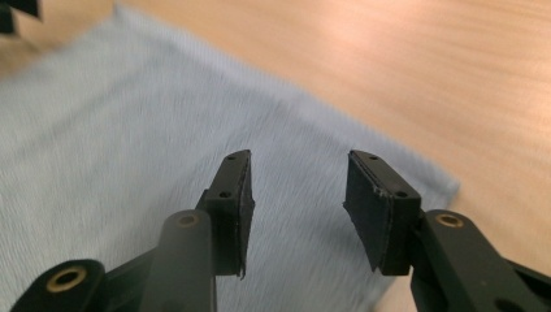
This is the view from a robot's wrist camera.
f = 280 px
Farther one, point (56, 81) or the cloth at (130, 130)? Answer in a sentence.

Point (56, 81) is more distant.

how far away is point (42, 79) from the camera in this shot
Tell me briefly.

Approximately 25.2 cm.

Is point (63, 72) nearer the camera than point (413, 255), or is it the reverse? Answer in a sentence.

It's point (413, 255).

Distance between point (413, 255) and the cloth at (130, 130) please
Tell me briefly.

Somewhere around 18.4 cm.

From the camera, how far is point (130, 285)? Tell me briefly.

Estimated at 6.0 cm.

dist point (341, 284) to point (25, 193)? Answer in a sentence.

My estimate is 19.8 cm.

